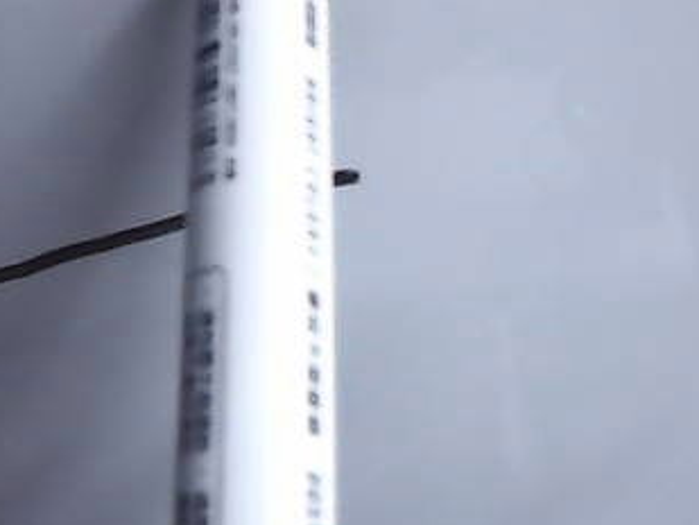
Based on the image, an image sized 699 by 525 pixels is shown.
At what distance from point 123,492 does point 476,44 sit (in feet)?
0.35

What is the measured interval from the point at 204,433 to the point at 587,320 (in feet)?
0.30

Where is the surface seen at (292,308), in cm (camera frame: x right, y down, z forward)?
(-0.5, 0.4, 9.7)

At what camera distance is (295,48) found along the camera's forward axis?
10.6cm

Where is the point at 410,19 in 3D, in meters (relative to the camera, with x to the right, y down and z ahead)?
(0.009, -0.034, 0.143)

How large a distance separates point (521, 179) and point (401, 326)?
3.3cm

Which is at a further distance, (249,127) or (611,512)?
(611,512)

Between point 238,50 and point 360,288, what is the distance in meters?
0.07

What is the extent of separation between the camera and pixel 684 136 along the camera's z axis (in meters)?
0.15

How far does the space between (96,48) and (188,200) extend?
0.05 metres

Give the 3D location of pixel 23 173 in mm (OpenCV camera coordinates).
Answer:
(-50, -14, 157)

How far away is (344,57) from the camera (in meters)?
0.15

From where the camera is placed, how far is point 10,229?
16.3cm

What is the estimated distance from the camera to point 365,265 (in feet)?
0.54

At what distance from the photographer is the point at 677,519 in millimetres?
192

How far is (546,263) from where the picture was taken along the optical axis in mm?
162

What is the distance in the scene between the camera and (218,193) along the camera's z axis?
10.0cm

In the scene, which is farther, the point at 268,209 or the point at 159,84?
the point at 159,84

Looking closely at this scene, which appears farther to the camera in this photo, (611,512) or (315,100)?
(611,512)

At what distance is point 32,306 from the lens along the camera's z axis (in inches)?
6.77

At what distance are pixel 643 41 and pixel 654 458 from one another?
7.8 cm
